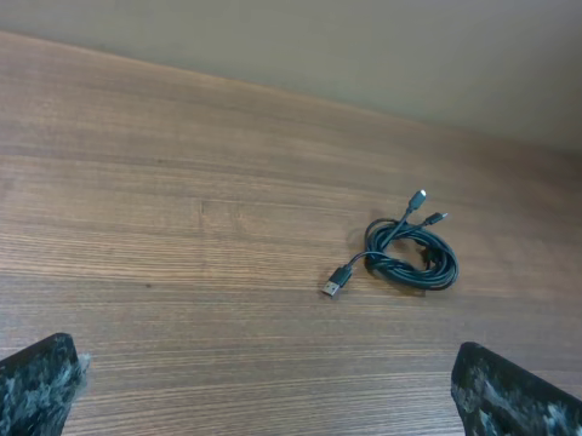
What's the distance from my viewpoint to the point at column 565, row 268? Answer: 53.6 centimetres.
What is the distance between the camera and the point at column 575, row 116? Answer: The point at column 575, row 116 sits about 83.3 centimetres away.
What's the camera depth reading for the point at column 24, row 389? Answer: Roughly 7.2 centimetres.
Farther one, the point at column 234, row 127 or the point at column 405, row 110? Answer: The point at column 405, row 110, I'd say.
